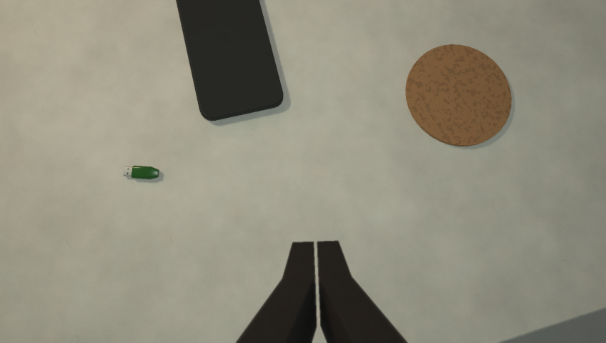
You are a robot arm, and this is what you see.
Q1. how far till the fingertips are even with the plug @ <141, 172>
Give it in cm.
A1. In the gripper's forward direction, the gap from the tips to the plug @ <141, 172> measures 17.7 centimetres.

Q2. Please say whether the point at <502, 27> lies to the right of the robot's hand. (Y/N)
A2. Y

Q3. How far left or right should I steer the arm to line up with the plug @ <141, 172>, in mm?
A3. Measured sideways from the fingers, the position of the plug @ <141, 172> is 139 millimetres to the left.

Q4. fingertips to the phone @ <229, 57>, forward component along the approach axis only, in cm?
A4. Along the gripper's pointing direction, the phone @ <229, 57> lies ahead of the fingertips by 22.8 centimetres.

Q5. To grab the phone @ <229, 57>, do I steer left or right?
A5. The side of the gripper that the phone @ <229, 57> is on is the left.

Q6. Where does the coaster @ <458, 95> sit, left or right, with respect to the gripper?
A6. For alignment with the coaster @ <458, 95>, the direction of travel is right.

